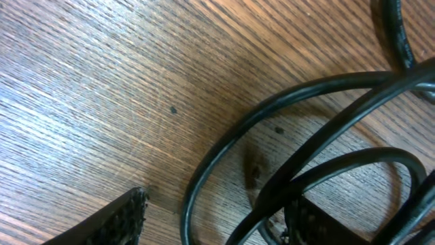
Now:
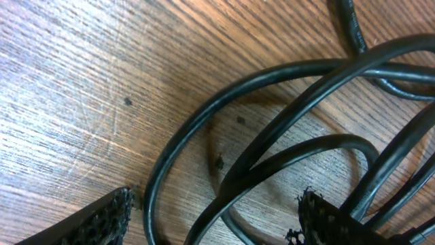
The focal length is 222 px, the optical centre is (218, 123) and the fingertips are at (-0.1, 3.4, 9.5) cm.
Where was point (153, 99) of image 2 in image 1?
[196, 108]
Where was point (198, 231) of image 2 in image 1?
[235, 238]
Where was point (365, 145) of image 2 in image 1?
[408, 159]
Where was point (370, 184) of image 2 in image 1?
[415, 209]
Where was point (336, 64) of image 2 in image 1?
[381, 77]
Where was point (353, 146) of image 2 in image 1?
[395, 160]
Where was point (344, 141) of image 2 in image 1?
[385, 155]
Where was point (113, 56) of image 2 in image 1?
[163, 68]
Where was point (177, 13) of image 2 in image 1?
[224, 27]
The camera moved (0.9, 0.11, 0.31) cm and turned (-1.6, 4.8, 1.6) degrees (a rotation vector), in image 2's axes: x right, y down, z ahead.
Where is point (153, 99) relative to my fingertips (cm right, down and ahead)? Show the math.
Match in image 1: (196, 108)
Lens distortion: small
With the camera's turn undone = (196, 108) rotated by (1.6, -4.8, -1.6) degrees = (176, 102)
Parallax in x = 176 - 153 = 23 px
Pixels from centre = 176 - 218 = -42 px
Depth = (focal length * move right - pixels from centre * move ahead) / parallax = (222 * 0.9 - (-42) * 0.31) / 23 = (199.8 - (-13.02)) / 23 = 212.82 / 23 = 9.3 cm
Right of the camera = (x - centre x) * depth / focal length = (153 - 218) * 9.3 / 222 = -2.7 cm
Down from the camera = (y - centre y) * depth / focal length = (99 - 123) * 9.3 / 222 = -1.0 cm
Offset = (right, down, depth) - fingertips = (-2.7, -1.0, 9.3) - (-0.1, 3.4, 9.5) = (-2.6, -4.4, -0.2) cm
Would closing now pinch that exact spot? no
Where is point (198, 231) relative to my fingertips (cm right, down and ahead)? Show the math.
Match in image 1: (235, 238)
Lens distortion: small
With the camera's turn undone = (235, 238) rotated by (1.6, -4.8, -1.6) degrees = (219, 230)
Parallax in x = 219 - 198 = 21 px
Pixels from centre = 219 - 218 = 1 px
Depth = (focal length * move right - pixels from centre * move ahead) / parallax = (222 * 0.9 - 1 * 0.31) / 21 = (199.8 - 0.31) / 21 = 199.49 / 21 = 9.5 cm
Right of the camera = (x - centre x) * depth / focal length = (198 - 218) * 9.5 / 222 = -0.9 cm
Down from the camera = (y - centre y) * depth / focal length = (231 - 123) * 9.5 / 222 = 4.6 cm
Offset = (right, down, depth) - fingertips = (-0.9, 4.6, 9.5) - (-0.1, 3.4, 9.5) = (-0.8, 1.2, 0.0) cm
Would closing now pinch that exact spot? maybe
